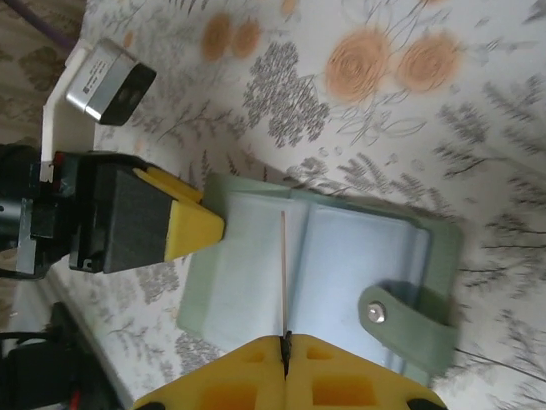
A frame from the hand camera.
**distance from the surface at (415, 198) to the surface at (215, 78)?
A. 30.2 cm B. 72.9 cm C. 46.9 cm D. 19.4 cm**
D. 19.4 cm

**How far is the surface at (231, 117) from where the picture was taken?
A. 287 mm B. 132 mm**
A. 287 mm

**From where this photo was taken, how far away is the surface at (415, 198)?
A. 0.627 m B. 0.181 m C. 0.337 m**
B. 0.181 m

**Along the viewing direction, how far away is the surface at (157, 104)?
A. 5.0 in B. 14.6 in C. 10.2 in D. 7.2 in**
B. 14.6 in

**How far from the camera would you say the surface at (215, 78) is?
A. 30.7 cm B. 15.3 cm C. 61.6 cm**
A. 30.7 cm

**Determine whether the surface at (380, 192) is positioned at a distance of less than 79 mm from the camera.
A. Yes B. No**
B. No

